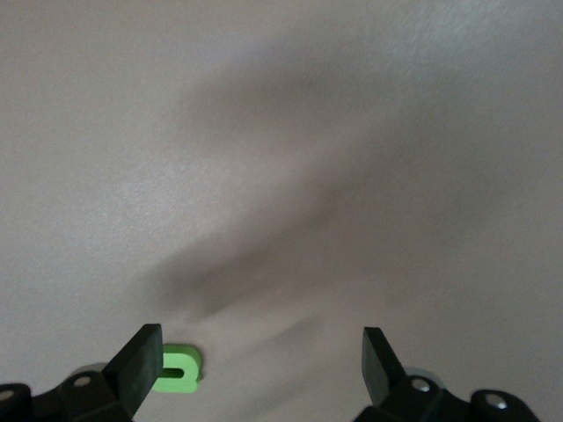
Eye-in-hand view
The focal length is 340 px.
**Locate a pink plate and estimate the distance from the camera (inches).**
I don't see the pink plate anywhere in the frame.

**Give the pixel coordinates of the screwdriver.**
I can't see the screwdriver here.

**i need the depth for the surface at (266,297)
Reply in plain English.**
The z-distance from the camera to the surface at (266,297) is 7.0 inches.

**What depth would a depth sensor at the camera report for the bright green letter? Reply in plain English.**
From the lens, the bright green letter is about 7.2 inches away.

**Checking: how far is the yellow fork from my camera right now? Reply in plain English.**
The camera can't see the yellow fork from here.

